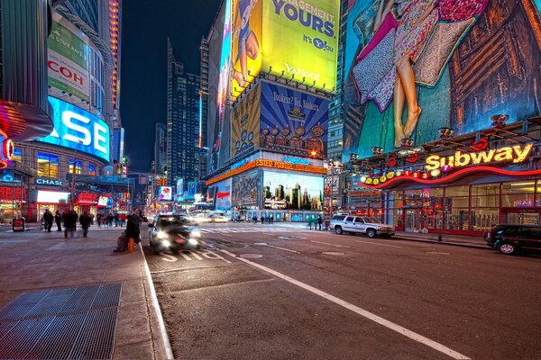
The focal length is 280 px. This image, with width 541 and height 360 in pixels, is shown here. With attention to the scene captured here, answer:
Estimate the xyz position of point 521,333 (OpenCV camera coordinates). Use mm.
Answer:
(4009, 2454, 4391)

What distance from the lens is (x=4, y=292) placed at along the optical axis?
5973mm

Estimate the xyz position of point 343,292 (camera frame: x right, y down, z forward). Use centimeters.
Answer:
(172, 263, 645)

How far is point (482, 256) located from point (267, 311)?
12.4 meters

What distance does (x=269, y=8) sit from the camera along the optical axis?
67.8 metres

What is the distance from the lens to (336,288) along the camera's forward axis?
22.0 ft

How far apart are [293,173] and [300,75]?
89.8ft

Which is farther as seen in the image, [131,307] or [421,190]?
[421,190]

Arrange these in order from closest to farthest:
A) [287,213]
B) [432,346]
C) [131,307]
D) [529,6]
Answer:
[432,346], [131,307], [529,6], [287,213]

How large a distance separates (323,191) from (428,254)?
59435 mm

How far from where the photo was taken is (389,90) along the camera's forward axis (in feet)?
127

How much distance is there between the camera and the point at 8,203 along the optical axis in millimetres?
35844

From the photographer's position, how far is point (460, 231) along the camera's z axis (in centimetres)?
2539

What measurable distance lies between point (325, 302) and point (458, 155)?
24.7 meters

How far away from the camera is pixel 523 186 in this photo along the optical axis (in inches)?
867

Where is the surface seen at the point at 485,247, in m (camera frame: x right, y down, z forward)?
(13.06, 4.13, 16.70)

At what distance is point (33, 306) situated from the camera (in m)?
5.16

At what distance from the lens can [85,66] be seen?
52.9 meters

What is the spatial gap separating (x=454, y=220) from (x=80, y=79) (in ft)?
207

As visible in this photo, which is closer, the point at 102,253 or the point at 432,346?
the point at 432,346

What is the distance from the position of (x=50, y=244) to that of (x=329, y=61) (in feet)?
261

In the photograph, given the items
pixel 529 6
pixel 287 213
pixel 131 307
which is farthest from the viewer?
pixel 287 213

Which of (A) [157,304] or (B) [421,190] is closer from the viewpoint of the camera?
(A) [157,304]
